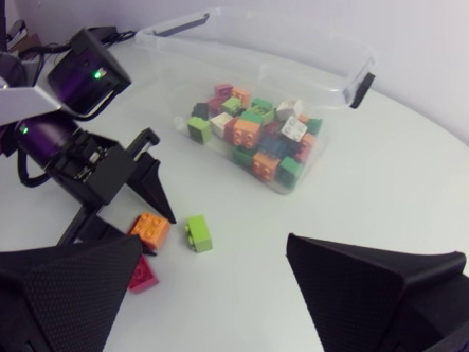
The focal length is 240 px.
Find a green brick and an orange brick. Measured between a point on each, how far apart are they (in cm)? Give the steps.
Green brick: pixel (197, 231), depth ≈ 25.5 cm
Orange brick: pixel (147, 229), depth ≈ 25.0 cm
Offset in the image plane ≈ 5.4 cm
Depth offset = 25.5 − 25.0 = 0.5 cm
Total distance = √(offset in the image plane² + depth offset²) = √(5.4² + 0.5²) = 5.4 cm
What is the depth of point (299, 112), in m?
0.201
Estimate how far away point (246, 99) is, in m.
0.237
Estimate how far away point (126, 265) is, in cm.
8.6
